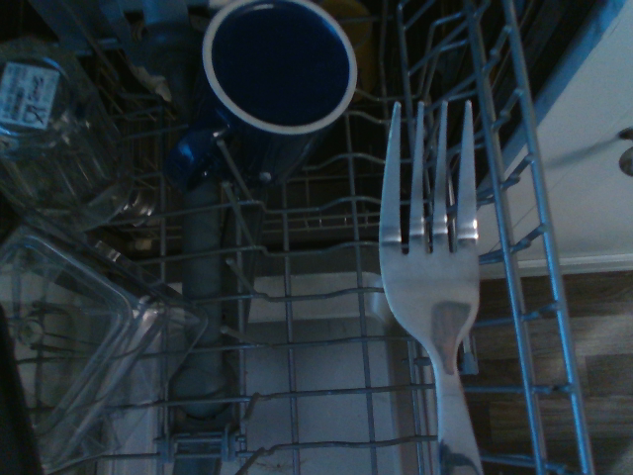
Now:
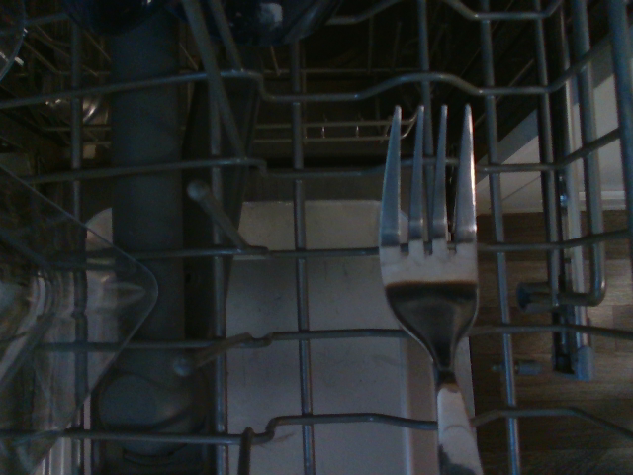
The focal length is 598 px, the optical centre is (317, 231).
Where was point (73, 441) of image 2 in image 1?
[158, 408]
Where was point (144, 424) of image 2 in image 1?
[200, 394]
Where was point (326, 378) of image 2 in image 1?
[331, 414]
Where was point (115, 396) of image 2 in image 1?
[183, 380]
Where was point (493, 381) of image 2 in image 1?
[484, 427]
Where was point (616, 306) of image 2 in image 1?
[588, 356]
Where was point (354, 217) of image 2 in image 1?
[351, 284]
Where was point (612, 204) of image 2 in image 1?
[575, 270]
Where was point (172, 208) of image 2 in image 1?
[214, 275]
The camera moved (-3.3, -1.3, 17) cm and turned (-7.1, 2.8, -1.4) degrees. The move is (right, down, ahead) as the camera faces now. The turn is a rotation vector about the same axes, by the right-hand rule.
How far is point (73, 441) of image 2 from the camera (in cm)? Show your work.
Match in image 1: (158, 408)
Lens distortion: small
Corrected for the turn = (158, 408) rotated by (7.1, -2.8, 1.4) degrees = (128, 328)
Parallax in y = 328 - 441 = -113 px
Pixels from centre = 328 - 231 = 97 px
Depth = (focal length * move down - pixels from centre * move ahead) / parallax = (598 * (-1.3) - 97 * 17) / (-113) = (-777.4 - 1649) / (-113) = -2426.4 / (-113) = 21.5 cm
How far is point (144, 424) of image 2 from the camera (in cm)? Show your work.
Match in image 1: (200, 394)
Lens distortion: small
Corrected for the turn = (200, 394) rotated by (7.1, -2.8, 1.4) degrees = (170, 315)
Parallax in y = 315 - 424 = -109 px
Pixels from centre = 315 - 231 = 84 px
Depth = (focal length * move down - pixels from centre * move ahead) / parallax = (598 * (-1.3) - 84 * 17) / (-109) = (-777.4 - 1428) / (-109) = -2205.4 / (-109) = 20.2 cm
